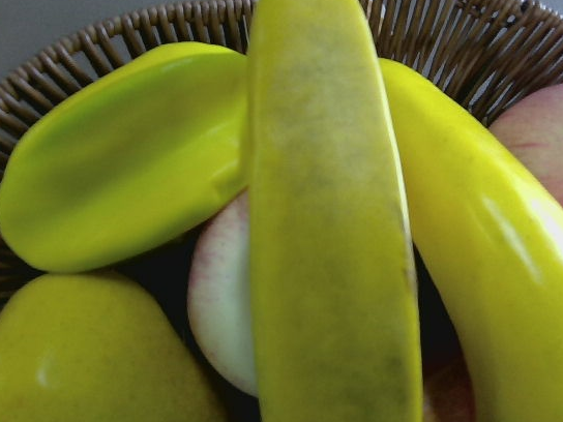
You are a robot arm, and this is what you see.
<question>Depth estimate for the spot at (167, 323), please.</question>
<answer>6.4 inches</answer>
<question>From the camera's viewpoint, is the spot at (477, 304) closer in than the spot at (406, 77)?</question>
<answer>Yes</answer>
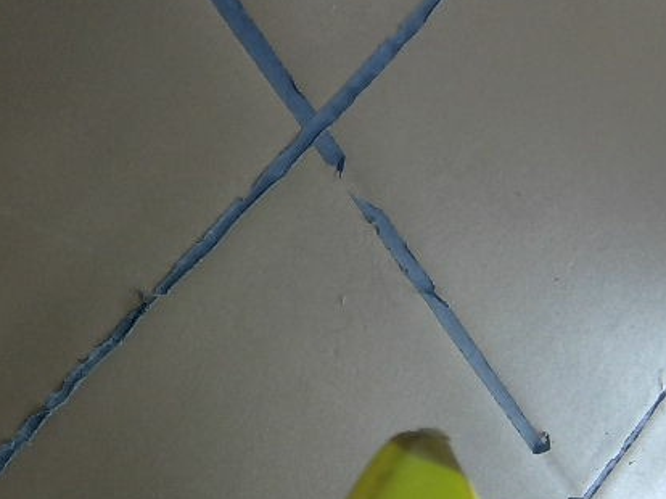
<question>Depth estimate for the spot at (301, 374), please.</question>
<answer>15.0 inches</answer>
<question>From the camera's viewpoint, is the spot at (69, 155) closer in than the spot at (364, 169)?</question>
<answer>Yes</answer>
